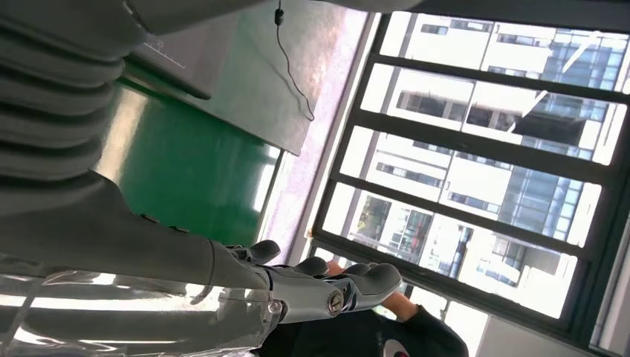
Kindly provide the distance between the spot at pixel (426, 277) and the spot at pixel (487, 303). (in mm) ~439 millimeters
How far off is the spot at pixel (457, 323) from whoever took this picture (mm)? Its depth is about 2273 millimeters.
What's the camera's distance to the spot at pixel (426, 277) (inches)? Depth: 96.1 inches.
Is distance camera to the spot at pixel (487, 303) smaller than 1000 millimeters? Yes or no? no
